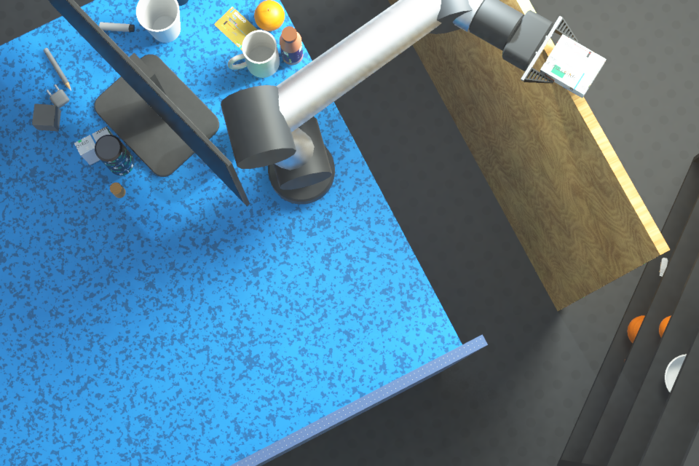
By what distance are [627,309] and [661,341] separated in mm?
563

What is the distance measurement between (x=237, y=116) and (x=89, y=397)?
0.71 metres

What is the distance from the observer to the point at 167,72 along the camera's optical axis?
2362mm

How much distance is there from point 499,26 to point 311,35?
1.22 meters

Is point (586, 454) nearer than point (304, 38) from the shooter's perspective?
Yes

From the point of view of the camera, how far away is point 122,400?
2.26m

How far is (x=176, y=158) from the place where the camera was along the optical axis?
233.3 cm

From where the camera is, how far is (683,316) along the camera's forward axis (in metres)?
2.51

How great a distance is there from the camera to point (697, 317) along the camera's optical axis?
2.51 meters

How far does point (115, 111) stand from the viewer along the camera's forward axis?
234.9 centimetres

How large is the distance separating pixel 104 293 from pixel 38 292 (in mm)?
131

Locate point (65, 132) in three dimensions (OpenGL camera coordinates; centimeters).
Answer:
(-57.5, 20.3, -235.1)

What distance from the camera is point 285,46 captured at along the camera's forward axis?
2.27 meters

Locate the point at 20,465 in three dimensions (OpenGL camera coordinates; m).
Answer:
(-0.636, -0.449, -2.243)

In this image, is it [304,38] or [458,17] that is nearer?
[458,17]

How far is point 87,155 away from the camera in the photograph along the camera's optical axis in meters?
2.28

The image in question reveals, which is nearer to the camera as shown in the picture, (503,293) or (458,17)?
(458,17)
